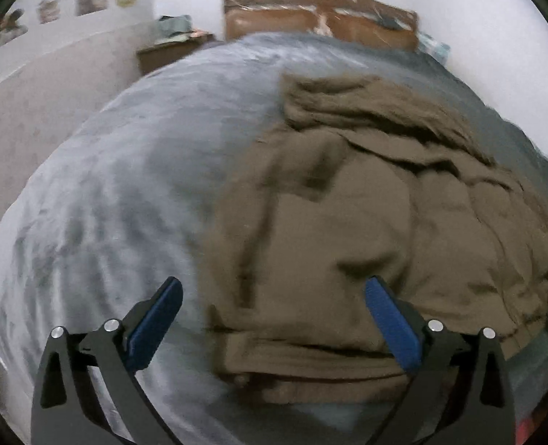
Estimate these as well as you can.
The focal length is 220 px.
Q1. What is the distance between the camera and the spot at (x=194, y=145)? Answer in a sentence.
A1. The estimated depth of the spot at (x=194, y=145) from the camera is 267mm.

Q2. how about the spot at (x=99, y=225), is it farther than 100mm from the camera
True or false?
A2. true

Q3. Tell me which of the spot at (x=130, y=131) and the spot at (x=104, y=303) is more distant from the lens. Answer in a sentence.
A3. Given the spot at (x=130, y=131) and the spot at (x=104, y=303), the farther one from the lens is the spot at (x=130, y=131).

